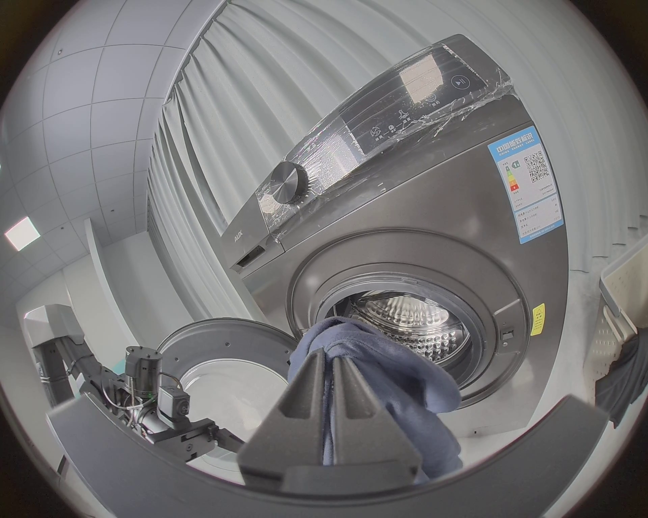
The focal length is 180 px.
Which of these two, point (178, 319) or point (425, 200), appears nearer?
point (425, 200)

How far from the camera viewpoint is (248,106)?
76.1 centimetres

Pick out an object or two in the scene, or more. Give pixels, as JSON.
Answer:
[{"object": "garment", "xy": [399, 385]}]

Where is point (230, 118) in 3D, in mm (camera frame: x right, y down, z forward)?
(-606, -895, 851)

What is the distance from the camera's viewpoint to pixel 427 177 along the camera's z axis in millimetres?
155

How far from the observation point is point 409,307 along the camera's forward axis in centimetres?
55.0

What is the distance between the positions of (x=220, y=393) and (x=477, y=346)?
19.19 inches

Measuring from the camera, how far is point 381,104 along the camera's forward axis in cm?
14.3

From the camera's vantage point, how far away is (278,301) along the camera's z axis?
38.1 cm

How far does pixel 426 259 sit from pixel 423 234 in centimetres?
3.4

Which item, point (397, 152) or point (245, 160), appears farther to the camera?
point (245, 160)

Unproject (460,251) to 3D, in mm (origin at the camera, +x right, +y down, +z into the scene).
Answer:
(156, -8, 171)

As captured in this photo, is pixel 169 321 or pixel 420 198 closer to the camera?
pixel 420 198

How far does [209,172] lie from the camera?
1.076 m

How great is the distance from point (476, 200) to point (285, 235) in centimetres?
26.0

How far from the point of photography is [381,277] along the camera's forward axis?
0.771 ft

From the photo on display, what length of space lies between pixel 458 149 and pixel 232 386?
53.2cm

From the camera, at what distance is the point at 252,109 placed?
30.17 inches
